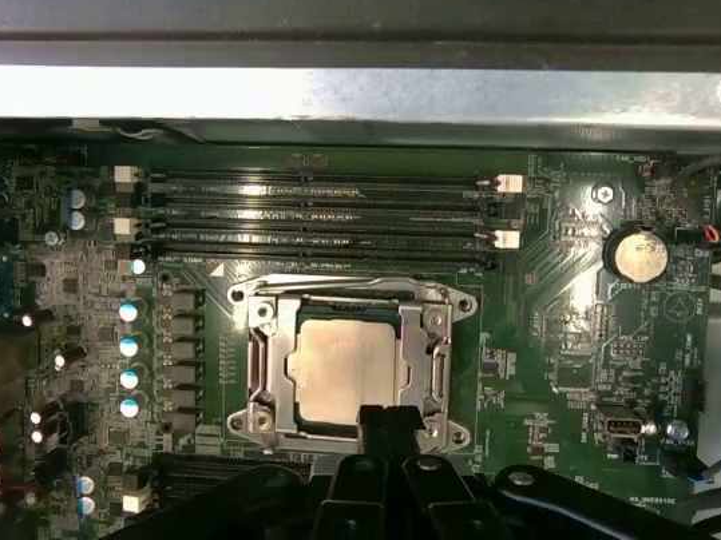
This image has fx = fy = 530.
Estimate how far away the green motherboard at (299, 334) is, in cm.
22.6
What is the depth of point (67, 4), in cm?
6.8
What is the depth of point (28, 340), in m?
0.228
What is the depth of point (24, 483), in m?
0.232
